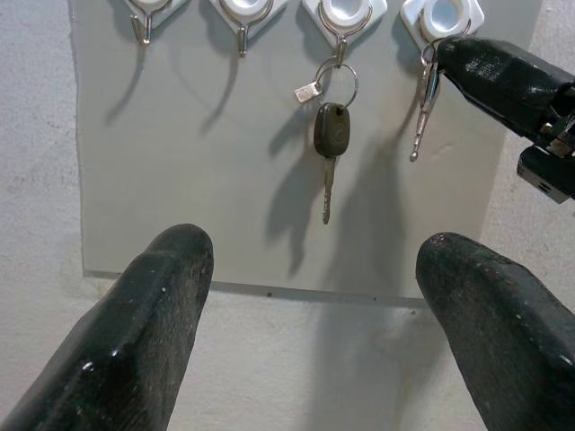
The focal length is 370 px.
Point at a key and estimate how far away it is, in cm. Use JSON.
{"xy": [332, 120], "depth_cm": 22.5}
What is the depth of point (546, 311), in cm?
6.3
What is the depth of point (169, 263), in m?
0.076
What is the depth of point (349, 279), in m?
0.278
